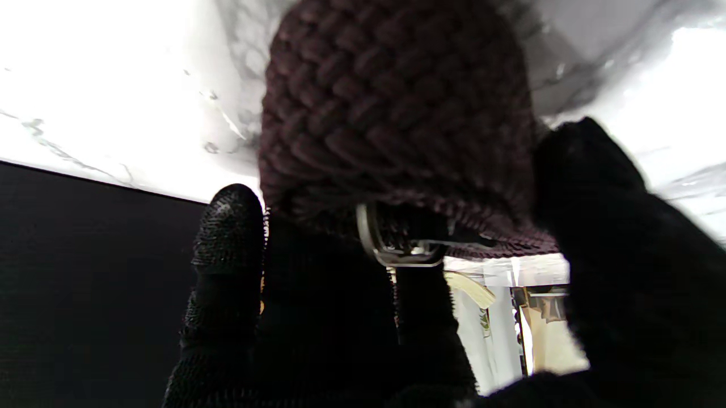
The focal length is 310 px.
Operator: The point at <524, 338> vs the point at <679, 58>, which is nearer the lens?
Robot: Pretty sure it's the point at <679, 58>.
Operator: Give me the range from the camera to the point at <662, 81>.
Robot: 0.079 metres.
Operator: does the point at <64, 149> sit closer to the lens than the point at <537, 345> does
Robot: yes
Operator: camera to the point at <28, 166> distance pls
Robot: 0.121 metres.
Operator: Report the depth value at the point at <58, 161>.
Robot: Looks like 0.117 metres.
